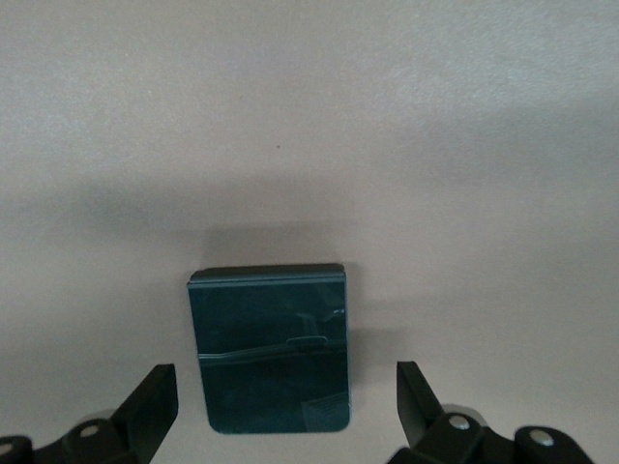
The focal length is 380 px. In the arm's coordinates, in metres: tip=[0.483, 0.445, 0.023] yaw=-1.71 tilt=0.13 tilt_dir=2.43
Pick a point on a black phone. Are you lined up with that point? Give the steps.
Black phone: pixel (269, 349)
Spot straight below the gripper: (289, 360)
Offset right in the picture ≈ -0.009 m
Offset up in the picture ≈ 0.005 m
Picture right, in the arm's axes = (cos(yaw), sin(yaw)) = (cos(-1.71), sin(-1.71)) = (-0.139, -0.990)
Picture up, in the arm's axes = (-sin(yaw), cos(yaw)) = (0.990, -0.139)
Move = offset right × picture right + offset up × picture up = -0.009 × (-0.139, -0.990) + 0.005 × (0.990, -0.139) = (0.006, 0.008) m
Target = tip + move = (0.483, 0.445) + (0.006, 0.008) = (0.489, 0.453) m
Length of the move = √(0.006² + 0.008²) = 0.010 m
Lined up (within 0.02 m)? 0.010 < 0.02, so yes
